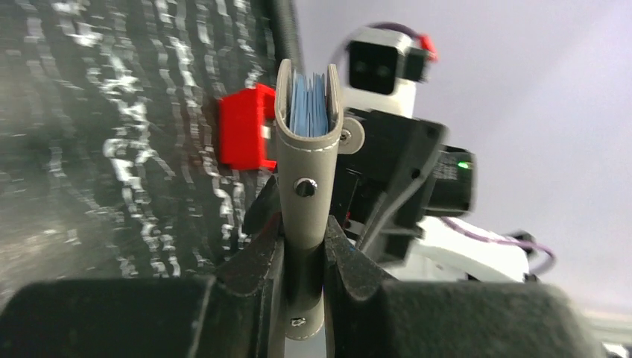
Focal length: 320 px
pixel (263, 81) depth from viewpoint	614mm.
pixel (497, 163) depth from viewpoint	698mm.
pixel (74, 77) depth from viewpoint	304mm.
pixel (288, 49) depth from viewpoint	640mm.
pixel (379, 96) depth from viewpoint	257mm.
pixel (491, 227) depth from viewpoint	737mm.
